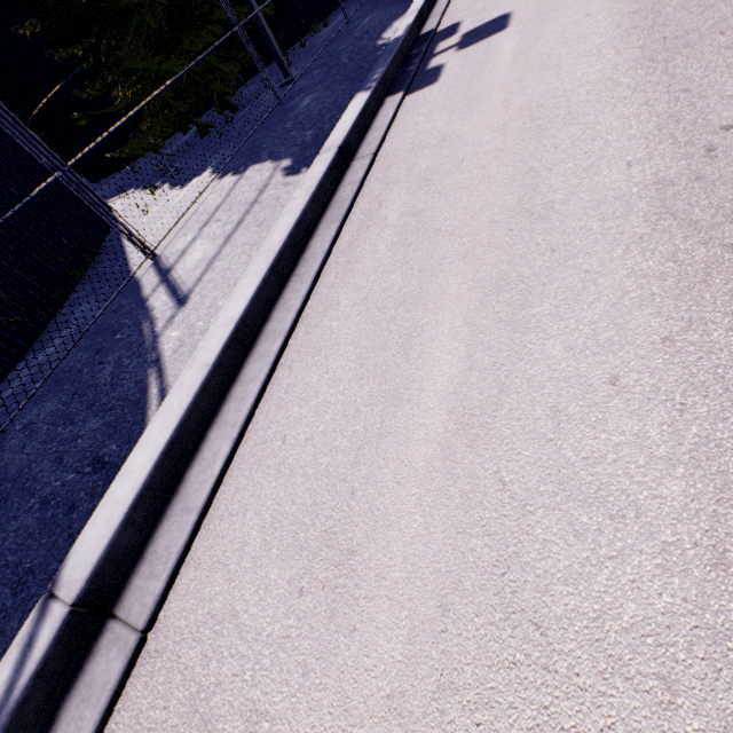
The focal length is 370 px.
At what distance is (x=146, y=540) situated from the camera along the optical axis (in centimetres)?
243

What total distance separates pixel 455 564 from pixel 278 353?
205 cm

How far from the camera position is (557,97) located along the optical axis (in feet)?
11.4

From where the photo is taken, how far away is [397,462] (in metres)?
2.02

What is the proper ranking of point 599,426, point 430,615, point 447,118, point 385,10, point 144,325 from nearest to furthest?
point 430,615
point 599,426
point 447,118
point 144,325
point 385,10

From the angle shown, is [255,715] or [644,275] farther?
[644,275]

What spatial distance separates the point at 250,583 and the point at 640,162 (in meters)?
3.63

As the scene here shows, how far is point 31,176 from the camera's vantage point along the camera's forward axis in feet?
24.5

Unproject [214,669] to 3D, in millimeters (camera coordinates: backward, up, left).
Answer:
(-1812, -1497, 750)

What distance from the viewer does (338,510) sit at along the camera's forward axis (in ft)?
6.59

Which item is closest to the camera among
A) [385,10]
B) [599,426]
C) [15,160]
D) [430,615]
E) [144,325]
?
[430,615]

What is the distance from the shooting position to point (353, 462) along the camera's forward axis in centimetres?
215

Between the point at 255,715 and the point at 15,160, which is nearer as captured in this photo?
the point at 255,715

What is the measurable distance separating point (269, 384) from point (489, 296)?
1767 millimetres

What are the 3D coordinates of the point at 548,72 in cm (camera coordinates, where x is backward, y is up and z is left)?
(-385, 308, -191)

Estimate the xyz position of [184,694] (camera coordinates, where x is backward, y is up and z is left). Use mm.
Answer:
(-1805, -1616, 894)

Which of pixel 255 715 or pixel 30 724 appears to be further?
pixel 30 724

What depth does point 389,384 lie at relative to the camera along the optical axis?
7.75 ft

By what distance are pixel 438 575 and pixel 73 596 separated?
83.5 inches

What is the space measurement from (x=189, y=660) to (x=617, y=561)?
2.08 m

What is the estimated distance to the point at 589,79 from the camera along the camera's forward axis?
11.2ft

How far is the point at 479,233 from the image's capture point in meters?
2.84

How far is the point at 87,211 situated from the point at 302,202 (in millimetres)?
7647
